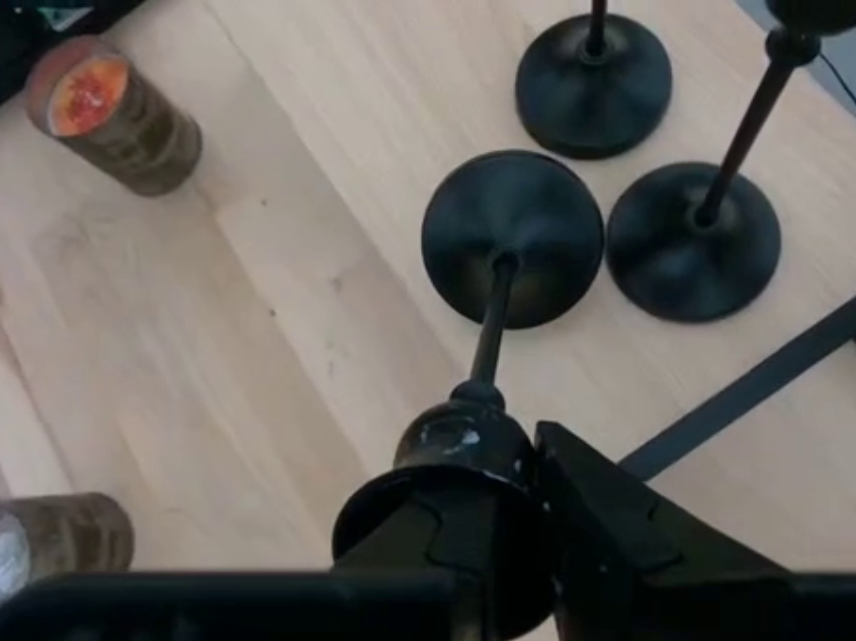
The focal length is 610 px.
> how wide the orange-filled jar is? In centimetres, please. Number only.
6.8
> Tell me which of the orange-filled jar and the black candle stick holder at (x=593, y=74) is more distant from the lens.
orange-filled jar
> The orange-filled jar at (x=100, y=109) and the black candle stick holder at (x=593, y=74): distance? In centimetres, please. Number only.
32.6
